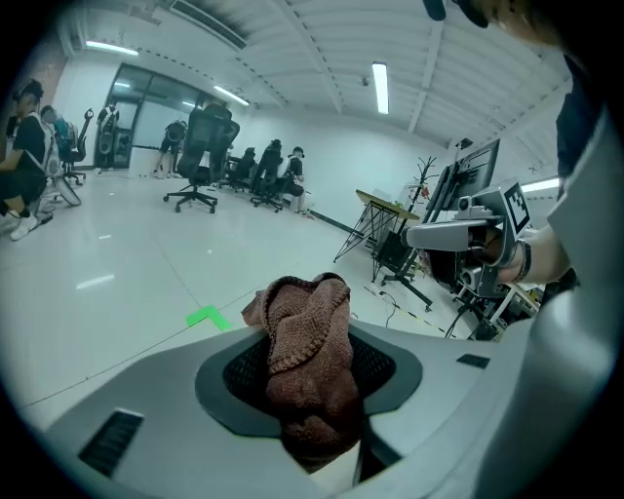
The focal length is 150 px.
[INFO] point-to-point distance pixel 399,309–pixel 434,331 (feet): 1.2
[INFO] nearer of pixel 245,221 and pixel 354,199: pixel 245,221
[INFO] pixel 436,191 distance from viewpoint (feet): 4.6
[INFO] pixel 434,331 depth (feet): 2.9
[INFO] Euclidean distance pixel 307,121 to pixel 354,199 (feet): 8.4
